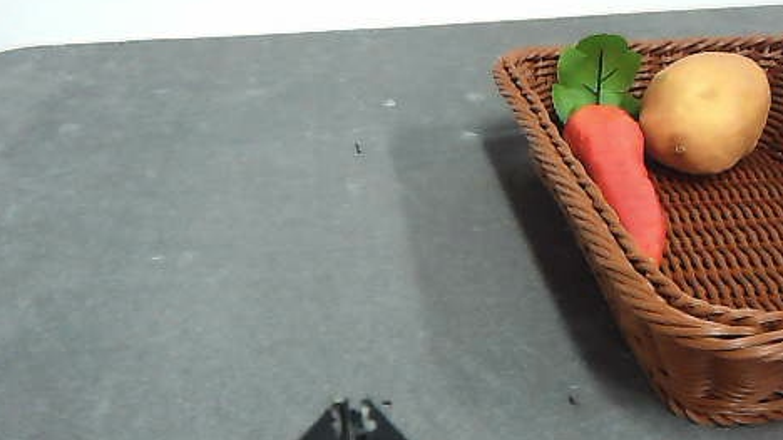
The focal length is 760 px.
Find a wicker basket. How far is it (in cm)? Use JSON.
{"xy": [750, 328], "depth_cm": 23.0}
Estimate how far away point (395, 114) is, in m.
0.549
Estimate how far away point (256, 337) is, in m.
0.340
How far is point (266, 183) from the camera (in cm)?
46.4
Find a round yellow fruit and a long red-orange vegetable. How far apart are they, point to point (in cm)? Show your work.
Round yellow fruit: pixel (705, 104), depth ≈ 39.3 cm
Long red-orange vegetable: pixel (604, 138), depth ≈ 39.5 cm
Difference across the image ≈ 5.3 cm
Depth difference = 39.5 − 39.3 = 0.2 cm
Straight-line distance = √(difference across the image² + depth difference²) = √(5.3² + 0.2²) = 5.3 cm
